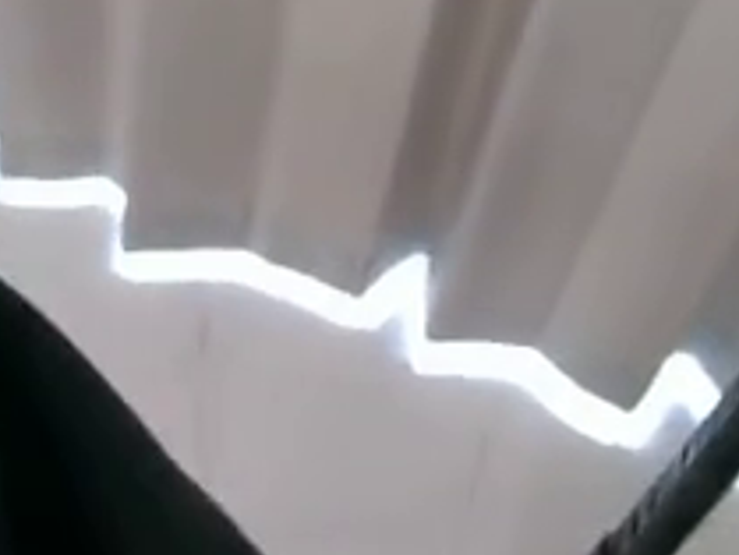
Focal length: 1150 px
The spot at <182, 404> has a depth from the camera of 128.8 cm.
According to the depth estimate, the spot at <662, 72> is 100.9 cm from the camera.
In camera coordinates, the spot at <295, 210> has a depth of 122.5 cm.
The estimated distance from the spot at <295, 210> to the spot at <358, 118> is 15.0 cm.
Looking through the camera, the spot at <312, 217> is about 122.7 cm away.
